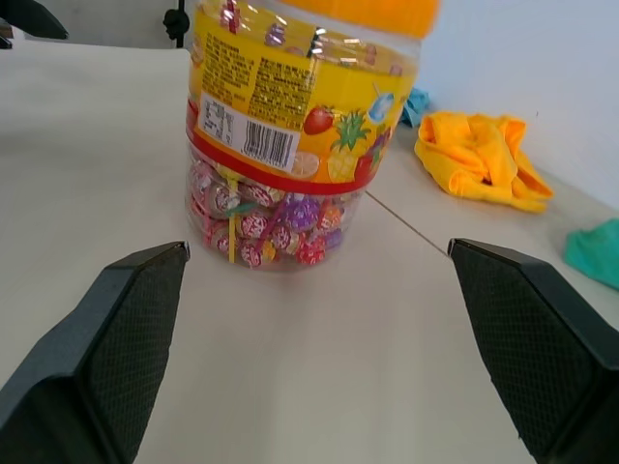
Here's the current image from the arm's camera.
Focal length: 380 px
Between the surface at column 616, row 288 and the surface at column 339, row 159, what's closest to the camera?
The surface at column 339, row 159
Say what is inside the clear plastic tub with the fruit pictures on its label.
wrapped lollipops
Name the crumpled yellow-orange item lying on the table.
a cloth
For my depth test, please say which of the jar at column 291, row 145 and the surface at column 426, row 130 is the farther object.
The surface at column 426, row 130
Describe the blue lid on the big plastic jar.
The lid on the big plastic jar is orange, not blue.
